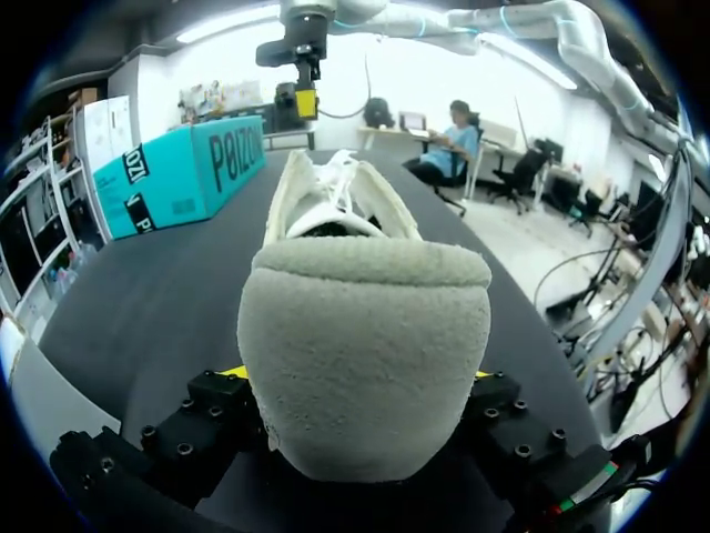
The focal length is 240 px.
What depth does the camera see the point at (x=338, y=395) at (m)?
0.05 m
Okay, the point at (x=282, y=127) versus the point at (x=316, y=128): which one's closer to the camera?
the point at (x=282, y=127)
Please estimate how far the point at (x=282, y=127) lies from the point at (x=316, y=128). Report lengths in m.
0.55 m
The point at (x=538, y=149) or the point at (x=436, y=210), which one's closer?
the point at (x=436, y=210)
Check if the point at (x=331, y=132) is closer to camera than the point at (x=203, y=160).
no
